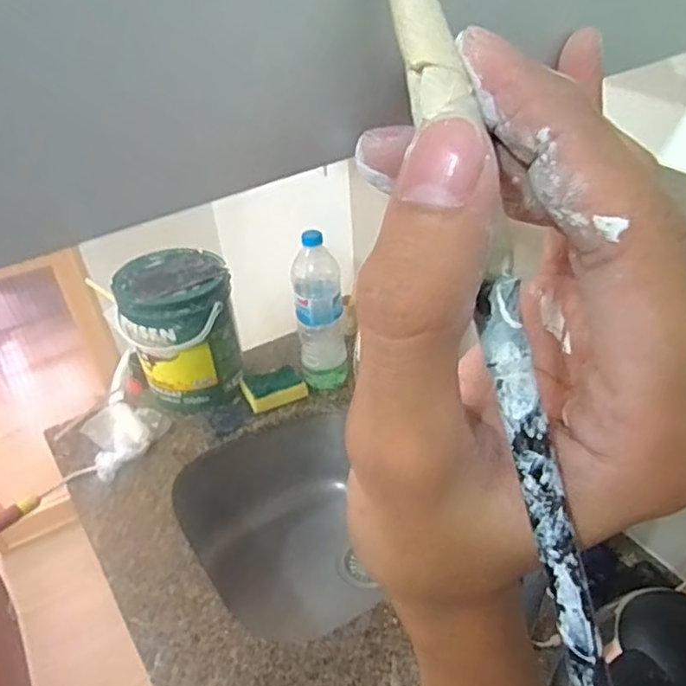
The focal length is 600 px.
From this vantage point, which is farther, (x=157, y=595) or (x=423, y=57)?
(x=157, y=595)

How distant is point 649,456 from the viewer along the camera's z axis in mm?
104

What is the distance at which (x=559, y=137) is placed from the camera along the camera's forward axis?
9.9cm

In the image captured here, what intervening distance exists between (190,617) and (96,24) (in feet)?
2.469

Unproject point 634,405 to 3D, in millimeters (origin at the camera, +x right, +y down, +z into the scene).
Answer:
(52, 12, 104)

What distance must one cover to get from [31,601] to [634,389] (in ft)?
6.751

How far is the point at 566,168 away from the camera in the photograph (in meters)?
0.099

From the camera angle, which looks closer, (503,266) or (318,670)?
(503,266)

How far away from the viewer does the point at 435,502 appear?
0.115 meters

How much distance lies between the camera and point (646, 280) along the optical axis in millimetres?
97

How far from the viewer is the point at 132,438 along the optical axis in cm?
95.6

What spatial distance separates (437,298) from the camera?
0.315 ft

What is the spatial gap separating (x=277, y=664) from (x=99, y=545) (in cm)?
32.3

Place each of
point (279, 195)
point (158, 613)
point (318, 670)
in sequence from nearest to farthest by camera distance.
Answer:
point (318, 670)
point (158, 613)
point (279, 195)

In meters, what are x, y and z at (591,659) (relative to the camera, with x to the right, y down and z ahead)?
(0.050, 0.063, 0.109)

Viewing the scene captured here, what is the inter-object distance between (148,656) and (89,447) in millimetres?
400

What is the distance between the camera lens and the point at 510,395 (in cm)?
10.8

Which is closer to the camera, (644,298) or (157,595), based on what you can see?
(644,298)

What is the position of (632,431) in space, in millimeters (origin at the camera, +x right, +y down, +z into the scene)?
(53, 17, 104)

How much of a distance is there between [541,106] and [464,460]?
0.204ft

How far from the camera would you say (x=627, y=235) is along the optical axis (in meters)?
0.097

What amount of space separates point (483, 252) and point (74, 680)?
1.850m

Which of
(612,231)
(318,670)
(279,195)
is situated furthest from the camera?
(279,195)
